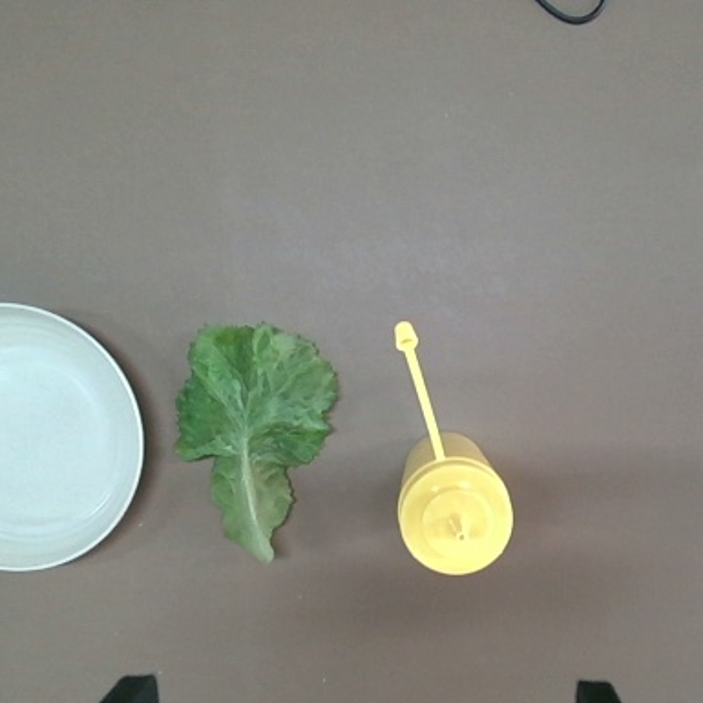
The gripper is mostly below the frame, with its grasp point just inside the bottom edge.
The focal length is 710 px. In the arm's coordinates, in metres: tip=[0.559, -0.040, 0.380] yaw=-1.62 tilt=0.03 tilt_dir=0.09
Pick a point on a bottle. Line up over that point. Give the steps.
Bottle: at (453, 514)
Going straight down, the gripper lands at: (398, 517)
Gap right in the image ≈ 0.029 m
Gap up in the image ≈ 0.003 m
Image right, in the arm's axes = (cos(yaw), sin(yaw)) = (cos(-1.62), sin(-1.62)) = (-0.049, -0.999)
Image up, in the arm's axes = (-sin(yaw), cos(yaw)) = (0.999, -0.049)
Move = gap right * image right + gap up * image up = 0.029 * (-0.049, -0.999) + 0.003 * (0.999, -0.049) = (0.002, -0.029) m
Goal = tip + move = (0.559, -0.040) + (0.002, -0.029) = (0.561, -0.069) m
Distance to move = sqrt(0.002^2 + (-0.029)^2) = 0.029 m
Lined up to begin with (within 0.02 m)? 0.029 >= 0.02, so no
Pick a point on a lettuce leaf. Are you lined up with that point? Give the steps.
Lettuce leaf: at (254, 426)
Going straight down, the gripper lands at: (398, 517)
Gap right in the image ≈ -0.108 m
Gap up in the image ≈ 0.042 m
Image right, in the arm's axes = (cos(yaw), sin(yaw)) = (cos(-1.62), sin(-1.62)) = (-0.049, -0.999)
Image up, in the arm's axes = (-sin(yaw), cos(yaw)) = (0.999, -0.049)
Move = gap right * image right + gap up * image up = -0.108 * (-0.049, -0.999) + 0.042 * (0.999, -0.049) = (0.047, 0.106) m
Goal = tip + move = (0.559, -0.040) + (0.047, 0.106) = (0.606, 0.066) m
Distance to move = sqrt(0.047^2 + 0.106^2) = 0.116 m
Lined up (within 0.02 m)? 0.116 >= 0.02, so no
